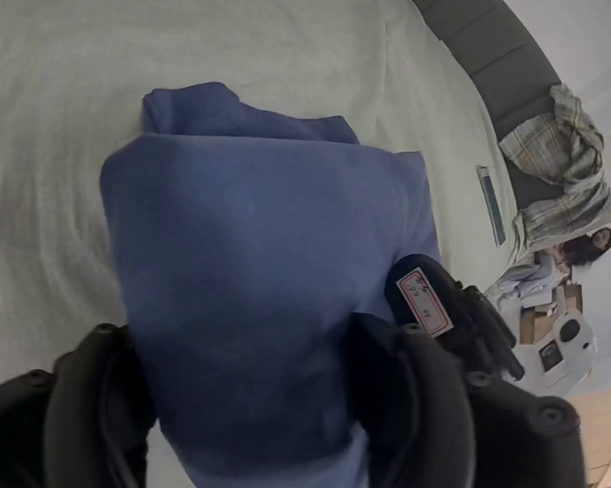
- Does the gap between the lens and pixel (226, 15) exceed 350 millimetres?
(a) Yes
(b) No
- (b) No
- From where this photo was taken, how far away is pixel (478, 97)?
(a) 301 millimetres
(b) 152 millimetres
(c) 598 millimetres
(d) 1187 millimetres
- (c) 598 millimetres
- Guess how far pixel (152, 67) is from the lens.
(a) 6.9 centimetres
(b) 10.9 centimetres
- (b) 10.9 centimetres
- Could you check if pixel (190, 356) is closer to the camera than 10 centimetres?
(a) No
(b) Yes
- (b) Yes
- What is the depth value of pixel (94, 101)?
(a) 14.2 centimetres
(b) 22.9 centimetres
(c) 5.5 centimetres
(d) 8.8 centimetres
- (d) 8.8 centimetres
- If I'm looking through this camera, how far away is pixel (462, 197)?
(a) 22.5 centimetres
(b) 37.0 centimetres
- (b) 37.0 centimetres
